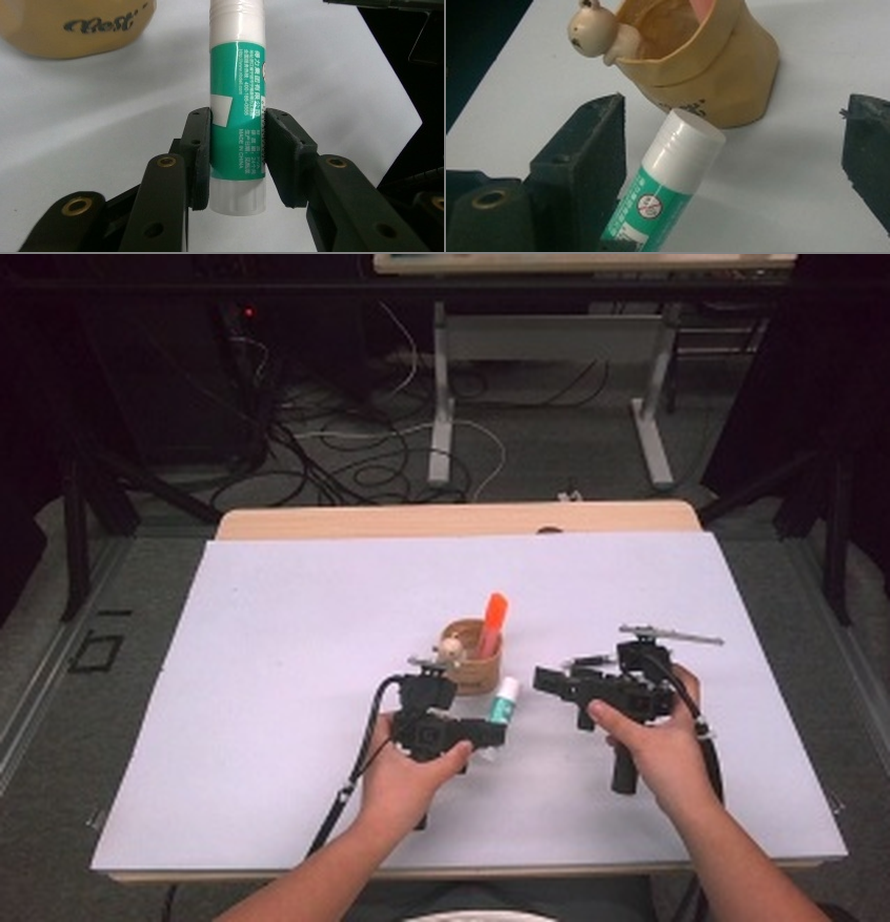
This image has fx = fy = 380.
[request] Say whether the stick at 670,184 sits closer to the lens than the holder at 709,63 does.
[reply] Yes.
[request] i need the depth for the spot at pixel 721,223
[reply] 20.6cm.
[request] I'd like the distance from the camera to the spot at pixel 698,79.
[reply] 18.5cm.
[request] What's the distance from my viewpoint to the spot at pixel 819,35?
[reply] 21.6cm.
